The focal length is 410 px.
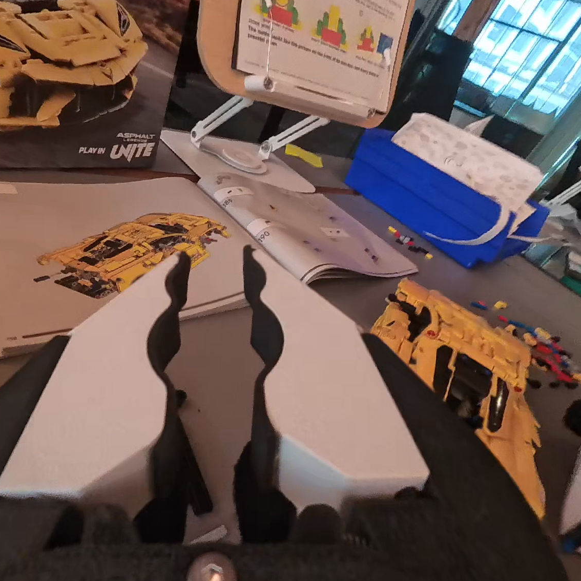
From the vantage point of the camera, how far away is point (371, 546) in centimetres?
6.2

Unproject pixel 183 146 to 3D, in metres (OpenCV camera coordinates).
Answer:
(-0.160, -0.210, 0.577)

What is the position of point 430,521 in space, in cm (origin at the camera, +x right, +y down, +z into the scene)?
(1.9, 3.3, 6.4)

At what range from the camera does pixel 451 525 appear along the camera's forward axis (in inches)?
2.51

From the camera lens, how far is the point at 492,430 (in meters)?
0.268

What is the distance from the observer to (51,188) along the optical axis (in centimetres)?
34.6

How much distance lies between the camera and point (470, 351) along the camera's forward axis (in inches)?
12.41

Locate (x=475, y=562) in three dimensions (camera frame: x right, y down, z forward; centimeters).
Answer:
(2.4, 3.6, 6.0)

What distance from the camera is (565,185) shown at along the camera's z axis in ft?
10.382

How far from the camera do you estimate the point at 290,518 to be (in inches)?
8.36

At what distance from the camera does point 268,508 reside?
0.213m

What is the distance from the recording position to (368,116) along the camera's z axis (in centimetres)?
58.5
